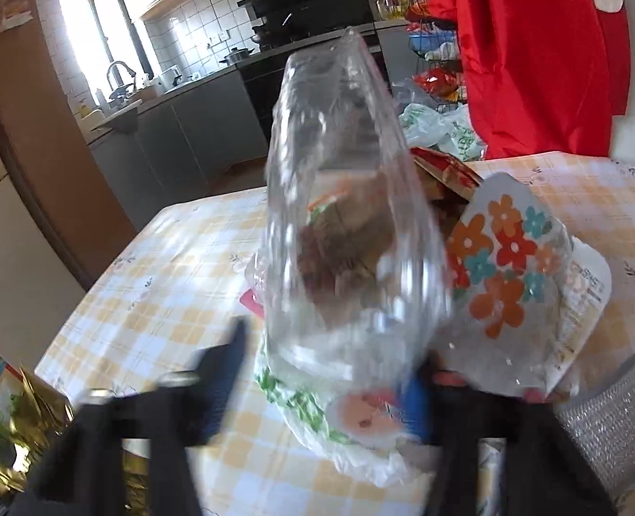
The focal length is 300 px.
| lens-to-point (x=512, y=42) distance | 0.8 ft |
| camera-to-point (x=360, y=467) distance | 0.5 ft |
| point (x=160, y=145) range from camera | 4.6 ft |
| which farther point (x=342, y=412) vs point (x=242, y=142) | point (x=242, y=142) |
| depth reading for point (x=331, y=8) | 5.1 ft |
| Euclidean point (x=331, y=8)–point (x=160, y=145) | 4.9 ft |
| depth reading for point (x=176, y=13) | 5.7 ft |
| estimated 3D distance, point (x=512, y=42) to point (x=360, y=467) | 1.6 ft |
